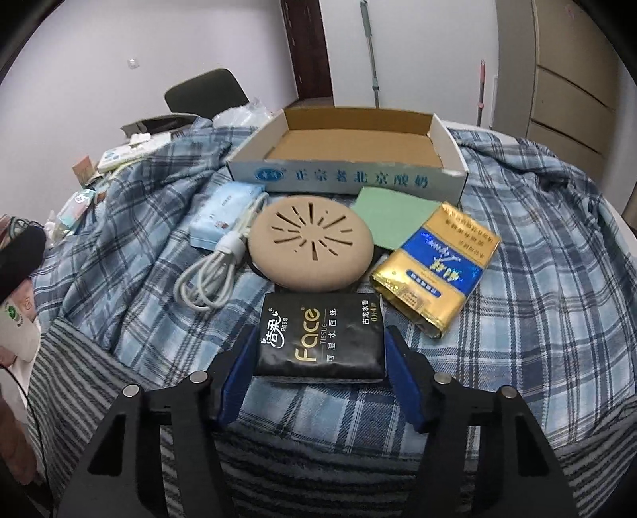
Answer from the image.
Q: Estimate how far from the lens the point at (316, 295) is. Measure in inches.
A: 5.0 inches
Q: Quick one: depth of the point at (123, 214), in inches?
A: 9.1 inches
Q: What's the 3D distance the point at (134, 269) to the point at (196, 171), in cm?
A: 16.4 centimeters
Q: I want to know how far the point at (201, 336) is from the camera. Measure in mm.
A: 154 millimeters
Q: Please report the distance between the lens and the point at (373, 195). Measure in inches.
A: 8.2 inches
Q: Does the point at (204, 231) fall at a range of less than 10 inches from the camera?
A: yes
